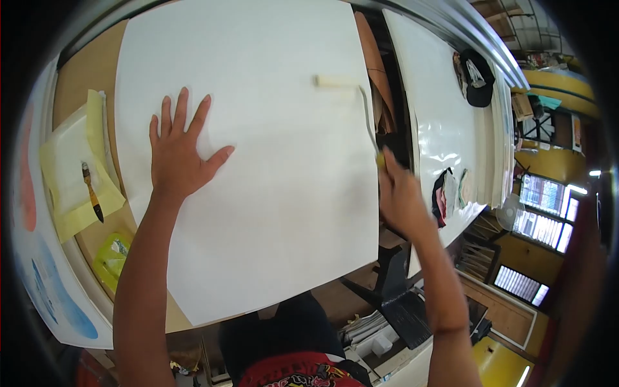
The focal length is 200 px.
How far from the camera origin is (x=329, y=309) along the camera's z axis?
1.352 meters

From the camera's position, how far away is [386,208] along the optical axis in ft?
1.024

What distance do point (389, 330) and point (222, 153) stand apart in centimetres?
203.4

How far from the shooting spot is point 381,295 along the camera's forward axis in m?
1.093

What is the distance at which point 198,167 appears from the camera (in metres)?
0.259

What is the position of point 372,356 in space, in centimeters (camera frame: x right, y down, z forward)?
(56.3, 143.7, 138.9)

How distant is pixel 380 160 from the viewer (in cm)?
33.5

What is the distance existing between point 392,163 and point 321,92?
0.621ft

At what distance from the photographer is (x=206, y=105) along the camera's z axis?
0.846 ft

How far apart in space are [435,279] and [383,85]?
45.9cm

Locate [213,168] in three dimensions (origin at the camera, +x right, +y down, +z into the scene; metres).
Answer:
(-0.156, -0.055, 0.278)

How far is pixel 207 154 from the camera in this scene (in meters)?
0.288

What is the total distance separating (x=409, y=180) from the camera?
0.913 ft

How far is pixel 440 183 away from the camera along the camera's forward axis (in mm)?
506

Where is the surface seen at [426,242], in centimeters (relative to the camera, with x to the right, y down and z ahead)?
(17.5, 5.9, 26.2)
